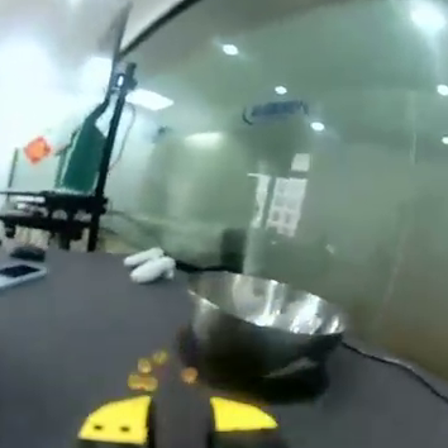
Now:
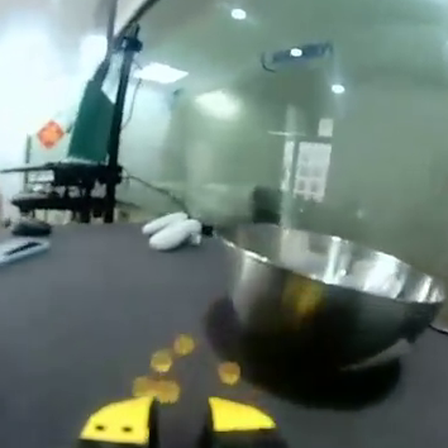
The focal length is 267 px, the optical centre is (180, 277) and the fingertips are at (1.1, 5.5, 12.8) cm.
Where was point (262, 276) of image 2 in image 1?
[211, 314]
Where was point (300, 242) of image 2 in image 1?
[247, 287]
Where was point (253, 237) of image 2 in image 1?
[212, 284]
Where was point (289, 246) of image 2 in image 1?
[238, 290]
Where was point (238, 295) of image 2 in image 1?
[197, 325]
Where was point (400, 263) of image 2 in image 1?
[324, 304]
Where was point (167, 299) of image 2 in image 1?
[147, 324]
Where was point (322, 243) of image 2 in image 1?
[263, 288]
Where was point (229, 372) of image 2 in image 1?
[188, 374]
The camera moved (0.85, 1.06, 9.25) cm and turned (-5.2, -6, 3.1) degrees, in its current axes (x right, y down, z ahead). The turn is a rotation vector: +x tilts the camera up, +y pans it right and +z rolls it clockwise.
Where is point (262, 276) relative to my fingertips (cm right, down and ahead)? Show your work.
In image 1: (211, 314)
Lens distortion: too large to triangulate
Estimated depth ≈ 13.7 cm
Right of the camera = (x - centre x) · depth / focal length = (262 - 180) · 13.7 / 267 = 4.2 cm
Down from the camera = (y - centre y) · depth / focal length = (276 - 277) · 13.7 / 267 = -0.1 cm
From the fingertips = (right, down, depth) - fingertips = (4.2, -0.1, 13.7) - (1.1, 5.5, 12.8) = (3.1, -5.6, 0.9) cm
Would the fingertips close on that exact spot? no
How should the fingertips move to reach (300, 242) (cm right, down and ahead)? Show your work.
In image 1: (247, 287)
Lens distortion: too large to triangulate
Estimated depth ≈ 26.3 cm
Right of the camera ≈ 12.8 cm
Down from the camera ≈ -3.8 cm
From the fingertips = (right, down, depth) - fingertips = (12.8, -3.8, 26.3) - (1.1, 5.5, 12.8) = (11.7, -9.3, 13.5) cm
Would the fingertips close on that exact spot? no
